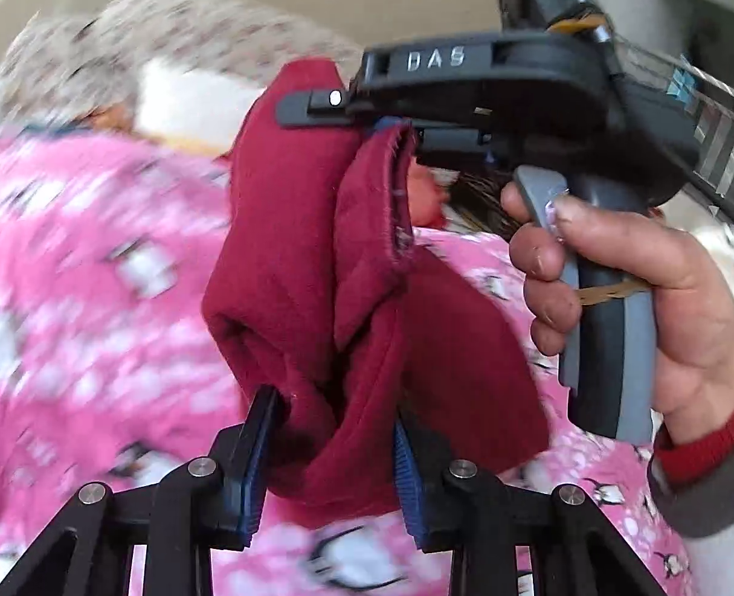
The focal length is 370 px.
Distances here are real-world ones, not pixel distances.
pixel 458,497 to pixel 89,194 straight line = 305 millimetres
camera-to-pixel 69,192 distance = 212 millimetres
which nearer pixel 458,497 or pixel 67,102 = Pixel 458,497
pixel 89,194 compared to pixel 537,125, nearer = Pixel 537,125
